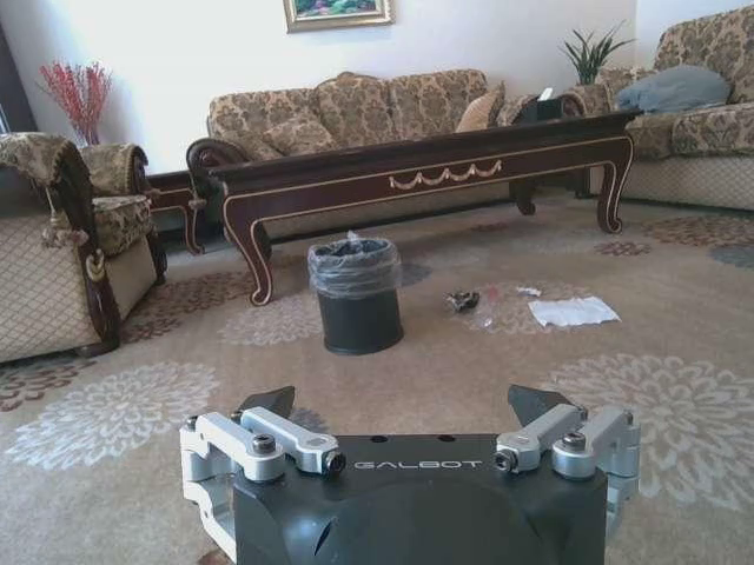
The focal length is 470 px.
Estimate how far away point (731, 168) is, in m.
1.965
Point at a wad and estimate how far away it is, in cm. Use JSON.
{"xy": [463, 301], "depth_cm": 138.0}
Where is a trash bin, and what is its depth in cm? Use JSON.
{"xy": [355, 293], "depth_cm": 116.4}
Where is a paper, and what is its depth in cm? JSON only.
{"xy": [573, 311], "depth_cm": 128.8}
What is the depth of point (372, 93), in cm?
335.0
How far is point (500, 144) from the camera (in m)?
1.784
